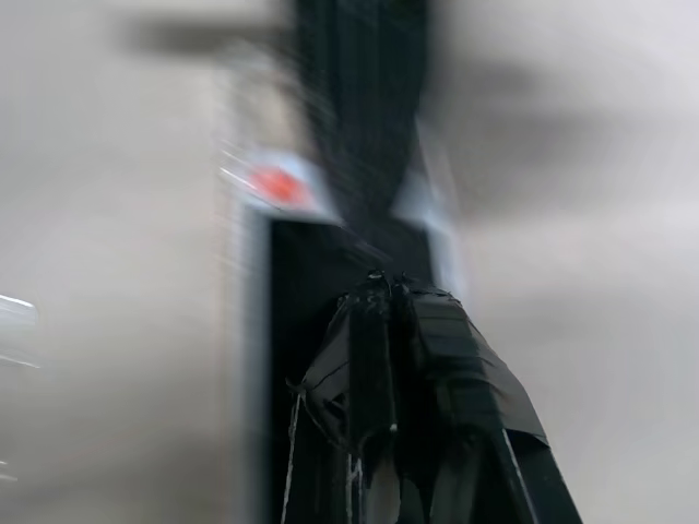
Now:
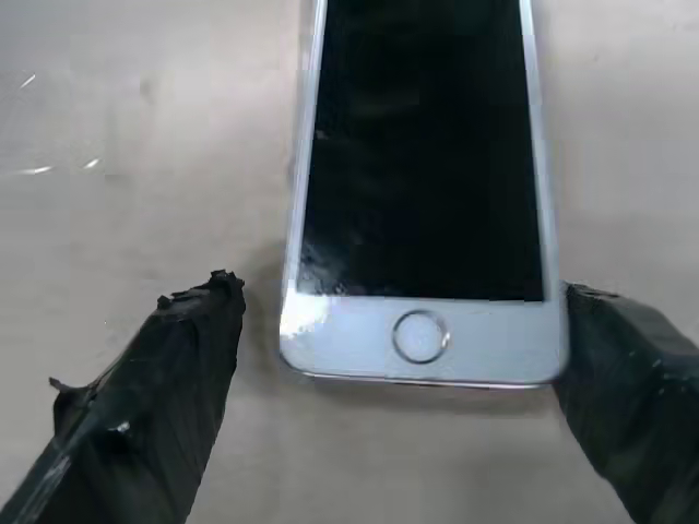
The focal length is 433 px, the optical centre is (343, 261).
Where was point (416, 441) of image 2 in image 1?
out of view
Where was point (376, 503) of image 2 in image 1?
out of view
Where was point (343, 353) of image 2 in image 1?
out of view
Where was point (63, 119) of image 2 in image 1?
out of view
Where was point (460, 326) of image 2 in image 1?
out of view
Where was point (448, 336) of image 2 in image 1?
out of view
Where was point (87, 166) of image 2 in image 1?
out of view
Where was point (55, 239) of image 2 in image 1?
out of view
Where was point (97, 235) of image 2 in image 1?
out of view
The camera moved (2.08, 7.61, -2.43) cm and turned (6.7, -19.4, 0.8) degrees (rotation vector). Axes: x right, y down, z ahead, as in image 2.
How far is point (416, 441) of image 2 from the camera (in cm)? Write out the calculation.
Match in image 1: out of view, so can't triangulate
Estimated depth ≈ 9.3 cm
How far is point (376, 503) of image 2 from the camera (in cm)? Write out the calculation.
Match in image 1: out of view, so can't triangulate
Estimated depth ≈ 9.1 cm
